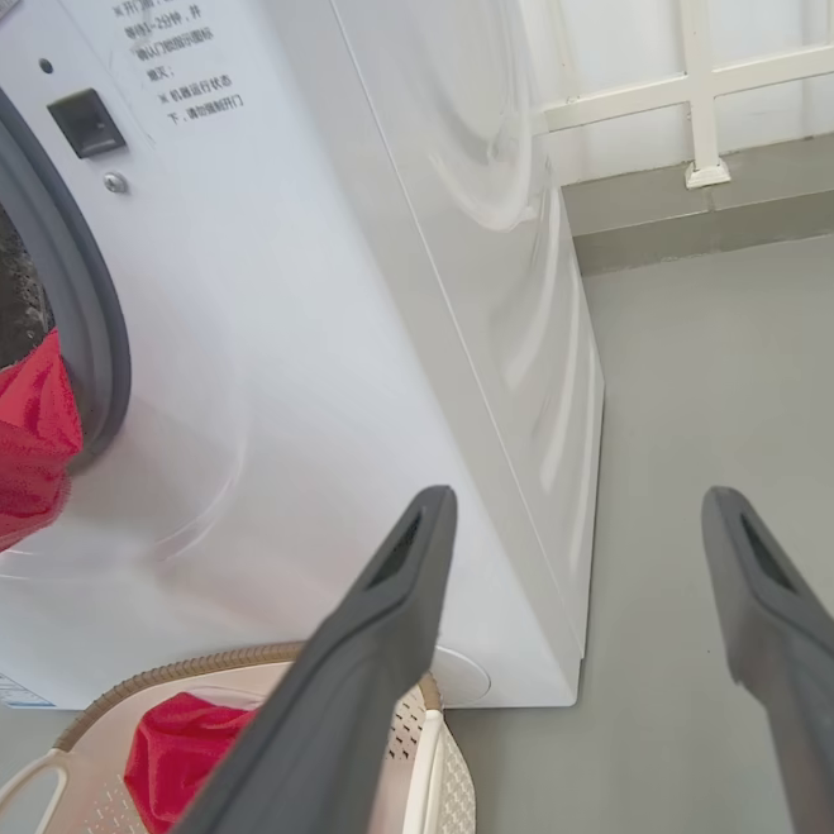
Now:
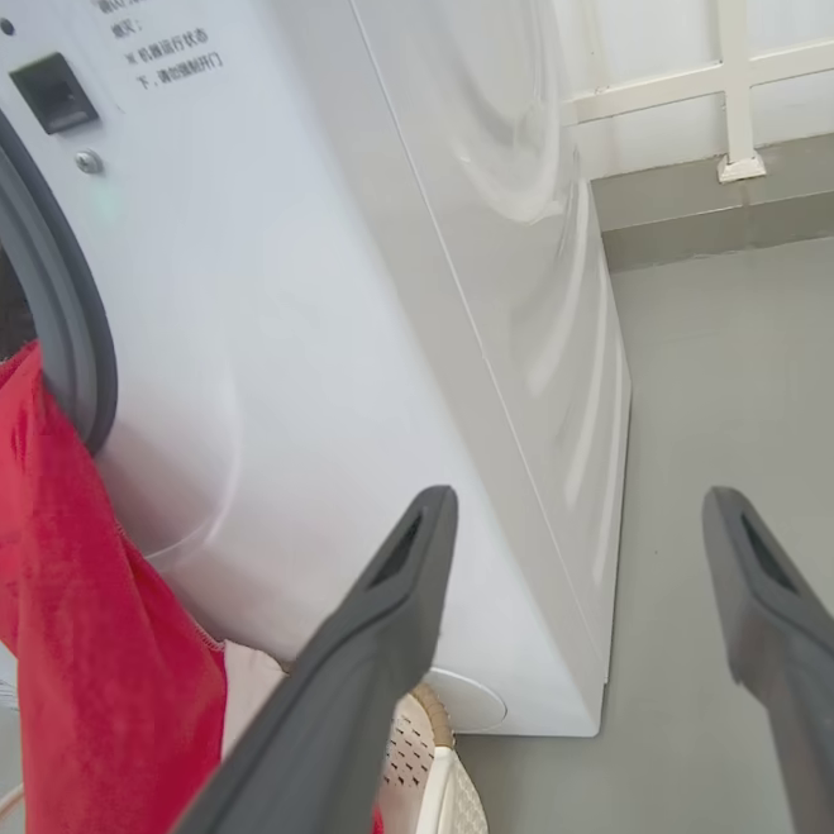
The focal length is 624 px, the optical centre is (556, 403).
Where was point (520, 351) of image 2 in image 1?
[500, 349]
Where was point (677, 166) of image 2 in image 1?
[646, 172]
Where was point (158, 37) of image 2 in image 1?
[188, 81]
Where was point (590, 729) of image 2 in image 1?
[568, 700]
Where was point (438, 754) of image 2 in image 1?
[427, 721]
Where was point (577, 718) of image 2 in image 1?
[557, 690]
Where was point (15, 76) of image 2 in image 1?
[52, 108]
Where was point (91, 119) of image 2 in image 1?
[119, 146]
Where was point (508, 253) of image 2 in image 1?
[487, 260]
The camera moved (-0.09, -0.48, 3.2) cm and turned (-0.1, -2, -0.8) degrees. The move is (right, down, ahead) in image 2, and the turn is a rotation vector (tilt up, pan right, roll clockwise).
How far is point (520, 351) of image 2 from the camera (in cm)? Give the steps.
In image 1: (500, 349)
Lens distortion: small
Without the rotation = (500, 349) rotated by (0.1, 2, 0.8) degrees = (523, 347)
Disparity in y = 347 - 351 = -4 px, too small to triangulate
Estimated depth: about 31.8 cm
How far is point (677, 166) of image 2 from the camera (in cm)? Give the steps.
In image 1: (646, 172)
Lens distortion: small
Without the rotation = (646, 172) rotated by (0.1, 2, 0.8) degrees = (672, 171)
Disparity in x = 672 - 677 = -5 px, too small to triangulate
Estimated depth: about 92.1 cm
